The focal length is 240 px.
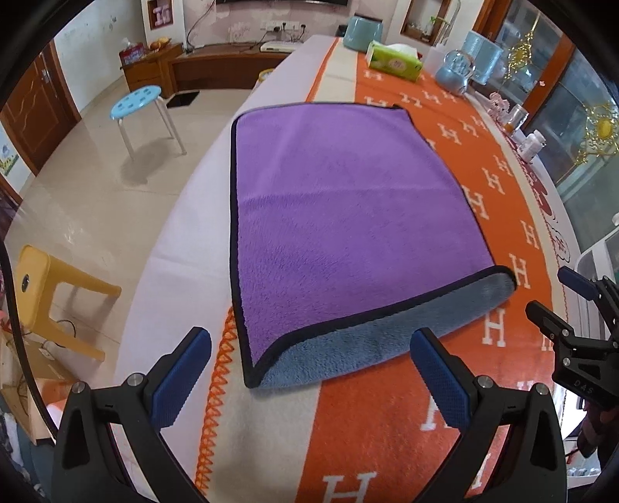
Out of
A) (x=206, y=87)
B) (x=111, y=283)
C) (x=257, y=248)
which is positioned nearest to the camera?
(x=257, y=248)

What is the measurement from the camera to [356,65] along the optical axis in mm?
426

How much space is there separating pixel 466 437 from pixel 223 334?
16.7 cm

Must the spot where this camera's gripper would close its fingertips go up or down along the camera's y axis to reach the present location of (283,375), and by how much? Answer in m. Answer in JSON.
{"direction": "down", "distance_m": 0.042}

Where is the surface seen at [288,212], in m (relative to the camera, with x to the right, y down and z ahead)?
(-0.018, -0.045, 0.213)

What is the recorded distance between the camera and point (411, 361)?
177 mm

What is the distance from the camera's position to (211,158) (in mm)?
240

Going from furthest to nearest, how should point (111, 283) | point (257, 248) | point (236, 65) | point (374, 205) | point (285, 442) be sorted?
point (236, 65), point (111, 283), point (374, 205), point (257, 248), point (285, 442)

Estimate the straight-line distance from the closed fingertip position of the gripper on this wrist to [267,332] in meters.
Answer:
0.050

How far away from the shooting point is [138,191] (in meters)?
1.098

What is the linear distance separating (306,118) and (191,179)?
17.0 cm

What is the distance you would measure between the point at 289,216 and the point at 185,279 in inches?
4.23

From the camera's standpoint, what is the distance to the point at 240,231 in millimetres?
200

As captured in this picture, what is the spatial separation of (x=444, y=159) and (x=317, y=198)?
0.773 ft

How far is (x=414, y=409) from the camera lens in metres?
0.159

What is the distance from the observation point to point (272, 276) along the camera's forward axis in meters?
0.187

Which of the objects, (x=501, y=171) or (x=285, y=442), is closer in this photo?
(x=285, y=442)

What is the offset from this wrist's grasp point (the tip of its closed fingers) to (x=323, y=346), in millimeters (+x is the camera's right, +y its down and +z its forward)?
(11, 24, 27)

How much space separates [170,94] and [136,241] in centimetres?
156.9

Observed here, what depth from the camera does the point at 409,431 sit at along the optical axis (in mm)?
150

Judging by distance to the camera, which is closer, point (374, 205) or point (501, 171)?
point (374, 205)

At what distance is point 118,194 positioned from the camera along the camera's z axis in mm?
1077

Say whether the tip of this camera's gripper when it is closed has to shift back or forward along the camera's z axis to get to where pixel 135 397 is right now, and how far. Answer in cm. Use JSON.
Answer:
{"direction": "back", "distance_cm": 7.7}

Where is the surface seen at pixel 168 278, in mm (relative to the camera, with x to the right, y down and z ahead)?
(-120, 14, 180)

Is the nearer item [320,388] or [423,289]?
[320,388]

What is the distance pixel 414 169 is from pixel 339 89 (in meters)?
0.220

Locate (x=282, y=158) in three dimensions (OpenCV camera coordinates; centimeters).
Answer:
(-2.8, -11.3, 24.2)
